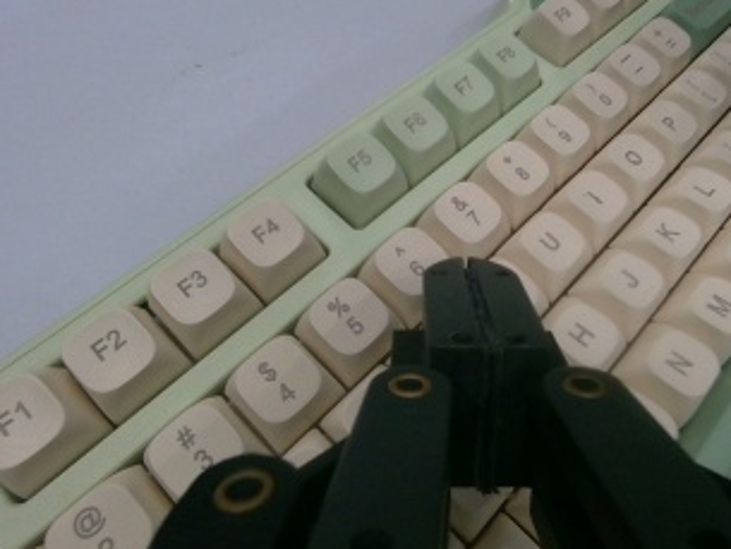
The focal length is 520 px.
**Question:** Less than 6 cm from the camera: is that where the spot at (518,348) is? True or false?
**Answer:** false

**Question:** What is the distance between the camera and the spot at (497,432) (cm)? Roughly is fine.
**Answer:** The camera is 7 cm from the spot at (497,432).

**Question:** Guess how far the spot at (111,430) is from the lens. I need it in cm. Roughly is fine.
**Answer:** About 11 cm.

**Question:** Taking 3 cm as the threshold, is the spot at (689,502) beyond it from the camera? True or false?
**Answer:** true

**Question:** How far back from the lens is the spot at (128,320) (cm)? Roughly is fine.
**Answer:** Around 11 cm.

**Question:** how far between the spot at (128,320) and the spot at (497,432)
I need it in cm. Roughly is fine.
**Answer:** approx 8 cm

